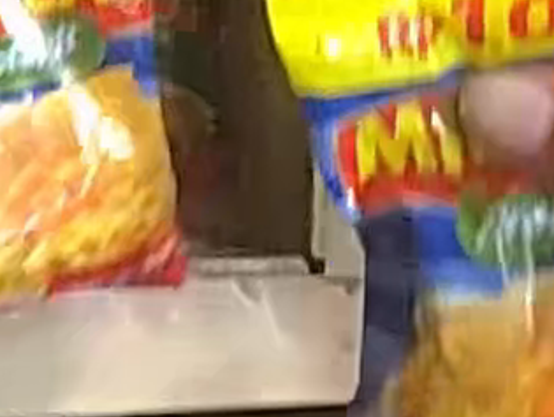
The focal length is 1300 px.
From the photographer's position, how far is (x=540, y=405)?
0.772ft

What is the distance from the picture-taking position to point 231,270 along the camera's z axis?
380 mm

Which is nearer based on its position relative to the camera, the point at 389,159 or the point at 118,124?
the point at 389,159

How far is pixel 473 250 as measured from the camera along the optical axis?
0.772 feet

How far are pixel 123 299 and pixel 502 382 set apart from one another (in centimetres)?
16.5

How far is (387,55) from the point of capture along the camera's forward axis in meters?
0.225

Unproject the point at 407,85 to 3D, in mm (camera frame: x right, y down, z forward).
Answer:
(23, -22, 229)

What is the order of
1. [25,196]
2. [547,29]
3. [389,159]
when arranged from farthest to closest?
[25,196]
[389,159]
[547,29]

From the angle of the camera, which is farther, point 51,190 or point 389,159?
point 51,190

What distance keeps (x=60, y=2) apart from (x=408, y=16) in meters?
0.108

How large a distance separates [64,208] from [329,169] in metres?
0.082

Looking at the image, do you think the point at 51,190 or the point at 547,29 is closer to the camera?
the point at 547,29

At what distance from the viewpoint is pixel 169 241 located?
317 mm

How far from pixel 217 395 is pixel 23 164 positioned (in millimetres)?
124

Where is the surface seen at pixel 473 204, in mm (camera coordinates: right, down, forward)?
(37, -1, 239)

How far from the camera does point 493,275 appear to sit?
0.236 m

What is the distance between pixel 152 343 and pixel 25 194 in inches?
3.98

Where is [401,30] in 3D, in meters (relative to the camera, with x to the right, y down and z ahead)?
(0.022, -0.031, 0.225)

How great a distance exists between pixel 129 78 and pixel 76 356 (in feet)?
0.349

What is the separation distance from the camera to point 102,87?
0.985 feet

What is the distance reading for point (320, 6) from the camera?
0.220m

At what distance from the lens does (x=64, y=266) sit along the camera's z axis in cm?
30.3

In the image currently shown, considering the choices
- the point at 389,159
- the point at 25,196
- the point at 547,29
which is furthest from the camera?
the point at 25,196
